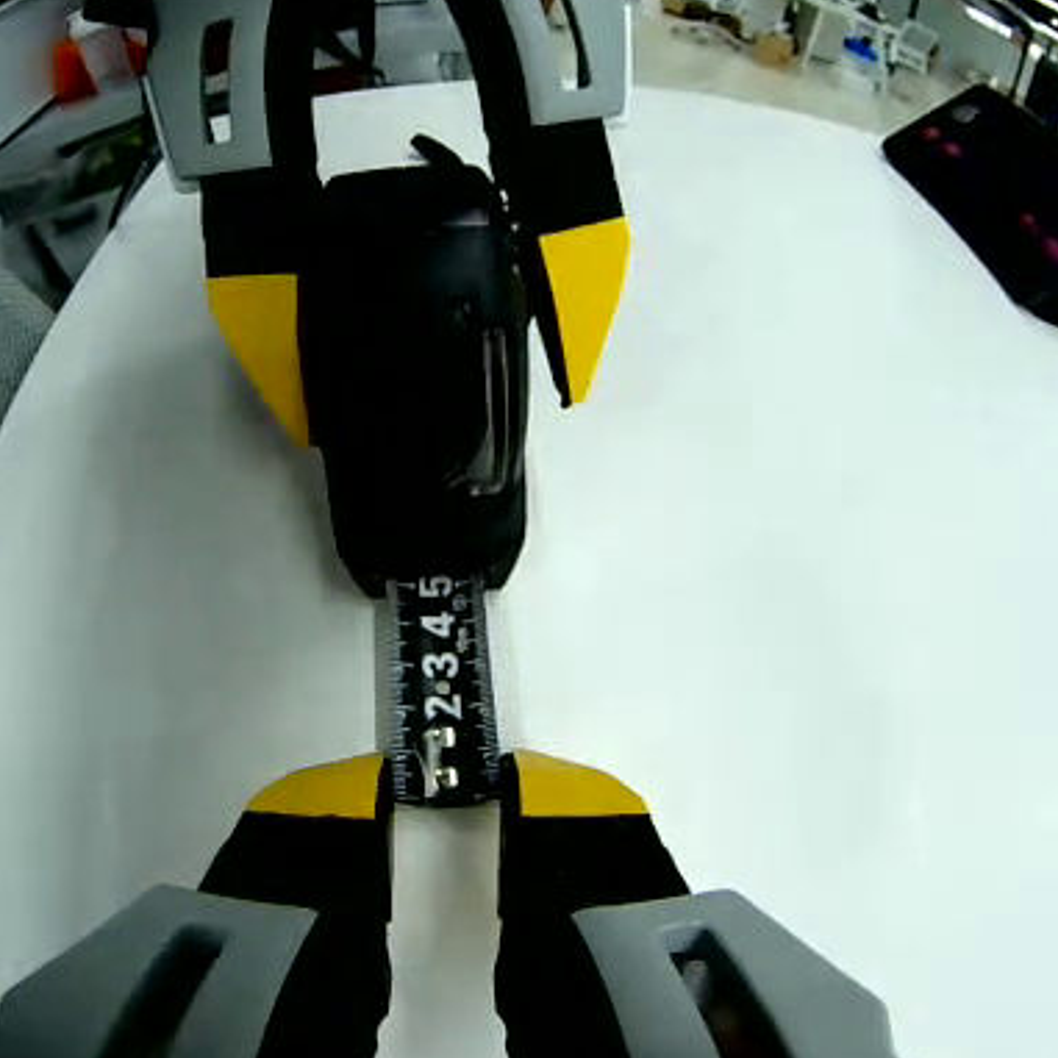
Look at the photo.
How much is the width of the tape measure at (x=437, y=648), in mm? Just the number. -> 22
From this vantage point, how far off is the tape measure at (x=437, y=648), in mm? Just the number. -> 130
